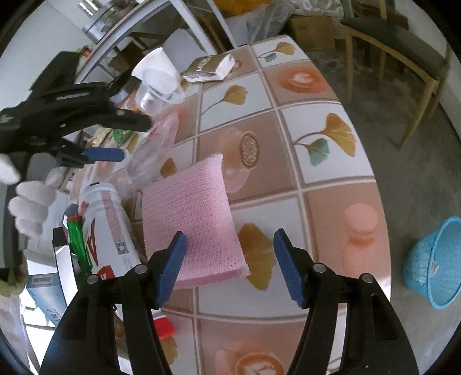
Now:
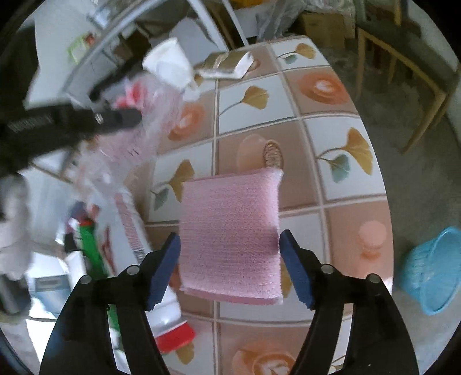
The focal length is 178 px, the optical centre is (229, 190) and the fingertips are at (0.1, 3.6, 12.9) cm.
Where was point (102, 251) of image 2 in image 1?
[88, 244]
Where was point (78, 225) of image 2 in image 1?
[67, 220]
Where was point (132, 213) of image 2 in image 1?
[117, 209]
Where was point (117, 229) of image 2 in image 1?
[102, 223]
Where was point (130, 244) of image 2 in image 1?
[113, 236]
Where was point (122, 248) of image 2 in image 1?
[105, 241]
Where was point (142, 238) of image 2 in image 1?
[125, 231]
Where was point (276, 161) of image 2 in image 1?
[252, 151]
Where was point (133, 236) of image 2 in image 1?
[116, 229]
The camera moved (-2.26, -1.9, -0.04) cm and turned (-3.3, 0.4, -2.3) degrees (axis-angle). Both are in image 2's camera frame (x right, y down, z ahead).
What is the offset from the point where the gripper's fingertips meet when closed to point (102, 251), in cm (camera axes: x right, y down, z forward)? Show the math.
Match in image 1: (88, 244)
Lens distortion: significant, but it mostly cancels in the depth
Without the rotation = (88, 244) rotated by (3.3, -0.4, 2.3) degrees = (86, 228)
Parallax in y = 228 - 251 = -23 px
Pixels from centre = 228 - 190 = 38 px
Depth = (focal length * move down - pixels from centre * move ahead) / parallax = (178 * (-1.9) - 38 * (-0.04)) / (-23) = (-338.2 - (-1.52)) / (-23) = -336.68 / (-23) = 14.6 cm
Right of the camera ~ -13.5 cm
Down from the camera ~ 6.5 cm
Offset = (right, down, depth) - fingertips = (-13.5, 6.5, 14.6) - (0.1, 3.6, 12.9) = (-13.6, 2.9, 1.7) cm
Between the fingers? no
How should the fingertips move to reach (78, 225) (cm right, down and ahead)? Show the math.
Match in image 1: (67, 220)
Lens distortion: too large to triangulate
Depth ~ 13.5 cm
Right of the camera ~ -15.9 cm
Down from the camera ~ 3.8 cm
Offset = (right, down, depth) - fingertips = (-15.9, 3.8, 13.5) - (0.1, 3.6, 12.9) = (-16.0, 0.2, 0.6) cm
Between the fingers? no
